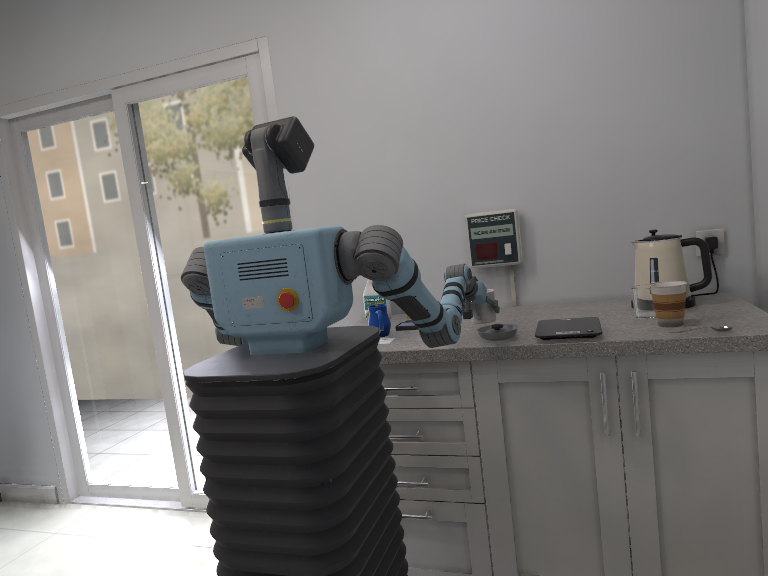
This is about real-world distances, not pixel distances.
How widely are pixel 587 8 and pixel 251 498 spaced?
1.82 metres

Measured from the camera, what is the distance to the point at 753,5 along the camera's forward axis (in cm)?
162.9

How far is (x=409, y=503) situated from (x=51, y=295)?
7.389ft

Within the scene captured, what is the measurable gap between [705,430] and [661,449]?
115 mm

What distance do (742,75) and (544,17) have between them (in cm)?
65.3

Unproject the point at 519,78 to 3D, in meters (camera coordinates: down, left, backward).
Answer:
(-0.739, -0.478, -1.943)

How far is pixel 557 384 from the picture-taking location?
58.48 inches

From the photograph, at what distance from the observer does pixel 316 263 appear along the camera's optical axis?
106.6 cm

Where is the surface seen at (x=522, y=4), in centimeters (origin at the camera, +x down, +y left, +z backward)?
(-98.1, -47.9, -190.6)

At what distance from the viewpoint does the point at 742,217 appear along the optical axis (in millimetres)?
1790

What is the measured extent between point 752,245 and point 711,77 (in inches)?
21.93

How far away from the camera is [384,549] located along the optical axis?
1185mm

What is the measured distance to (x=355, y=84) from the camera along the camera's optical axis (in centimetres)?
213.3

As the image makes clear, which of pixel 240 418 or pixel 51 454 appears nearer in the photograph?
pixel 240 418

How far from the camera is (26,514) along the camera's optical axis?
2.89 meters

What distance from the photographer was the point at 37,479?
9.862 feet

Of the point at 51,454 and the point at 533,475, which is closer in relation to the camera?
the point at 533,475

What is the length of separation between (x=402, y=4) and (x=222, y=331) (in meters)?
1.39

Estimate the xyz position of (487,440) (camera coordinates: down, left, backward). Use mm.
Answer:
(432, -293, -1561)

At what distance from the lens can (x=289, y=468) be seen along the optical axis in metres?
0.99

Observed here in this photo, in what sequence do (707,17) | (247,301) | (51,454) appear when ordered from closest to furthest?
(247,301) < (707,17) < (51,454)

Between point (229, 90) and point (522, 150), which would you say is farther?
point (229, 90)

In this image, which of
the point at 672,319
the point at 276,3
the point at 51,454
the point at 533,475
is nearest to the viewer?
the point at 672,319
